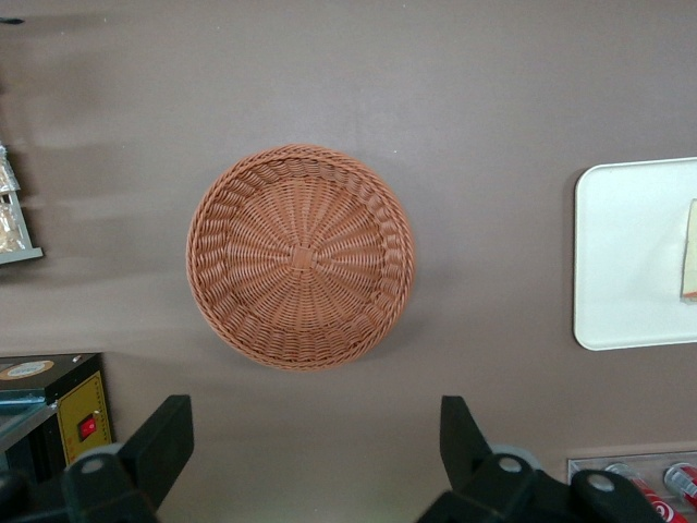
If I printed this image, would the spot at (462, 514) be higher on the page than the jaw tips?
no
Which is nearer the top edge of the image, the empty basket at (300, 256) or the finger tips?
the empty basket at (300, 256)
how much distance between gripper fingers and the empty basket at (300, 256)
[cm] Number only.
43.0
